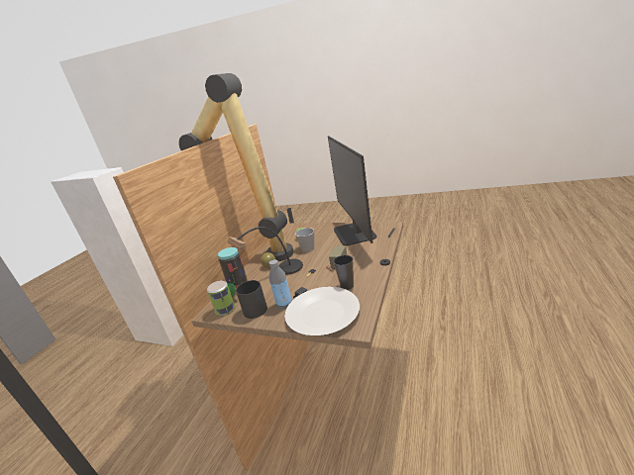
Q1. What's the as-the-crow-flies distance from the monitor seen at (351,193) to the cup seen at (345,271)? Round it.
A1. 0.4 meters

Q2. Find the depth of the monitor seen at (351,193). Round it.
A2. 1.5 meters

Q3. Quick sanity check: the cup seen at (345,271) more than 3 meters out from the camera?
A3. No

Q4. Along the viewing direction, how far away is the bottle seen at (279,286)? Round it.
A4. 1.2 meters

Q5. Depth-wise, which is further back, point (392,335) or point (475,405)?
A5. Point (392,335)

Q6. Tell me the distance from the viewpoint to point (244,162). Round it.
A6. 1.4 meters

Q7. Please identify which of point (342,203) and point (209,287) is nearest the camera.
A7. Point (209,287)

